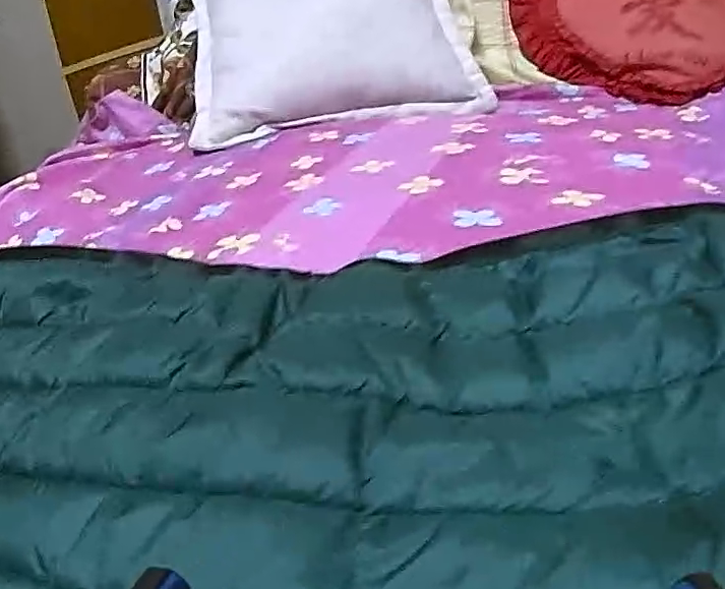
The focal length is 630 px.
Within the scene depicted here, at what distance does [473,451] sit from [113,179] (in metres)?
0.772

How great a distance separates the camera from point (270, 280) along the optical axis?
0.281m

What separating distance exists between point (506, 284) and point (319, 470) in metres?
0.115

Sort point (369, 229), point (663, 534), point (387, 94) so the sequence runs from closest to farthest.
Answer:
point (663, 534) → point (369, 229) → point (387, 94)

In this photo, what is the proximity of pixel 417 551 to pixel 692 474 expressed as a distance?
82 mm

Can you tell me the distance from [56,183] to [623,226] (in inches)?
31.07

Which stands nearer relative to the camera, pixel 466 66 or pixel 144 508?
pixel 144 508

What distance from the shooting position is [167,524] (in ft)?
0.548

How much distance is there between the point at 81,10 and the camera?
1.307 metres

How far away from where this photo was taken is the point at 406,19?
84.4 centimetres

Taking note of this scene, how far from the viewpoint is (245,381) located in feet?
0.695

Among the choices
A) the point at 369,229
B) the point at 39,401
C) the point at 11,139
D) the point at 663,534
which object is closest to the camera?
the point at 663,534

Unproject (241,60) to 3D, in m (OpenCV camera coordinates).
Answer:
(-0.178, -0.343, 0.853)

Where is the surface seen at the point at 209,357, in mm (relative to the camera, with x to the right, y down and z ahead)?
(-57, 22, 227)

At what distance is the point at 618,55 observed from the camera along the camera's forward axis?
87.8 centimetres

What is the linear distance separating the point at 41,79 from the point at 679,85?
150.9 centimetres

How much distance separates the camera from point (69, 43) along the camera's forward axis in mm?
1361

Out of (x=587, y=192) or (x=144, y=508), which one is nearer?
(x=144, y=508)

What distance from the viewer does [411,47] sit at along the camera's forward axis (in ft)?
2.729

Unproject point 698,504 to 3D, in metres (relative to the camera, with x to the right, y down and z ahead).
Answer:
(0.092, 0.055, 0.145)

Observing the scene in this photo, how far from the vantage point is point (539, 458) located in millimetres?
173

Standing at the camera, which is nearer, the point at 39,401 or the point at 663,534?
the point at 663,534

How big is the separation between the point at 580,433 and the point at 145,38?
1424 millimetres
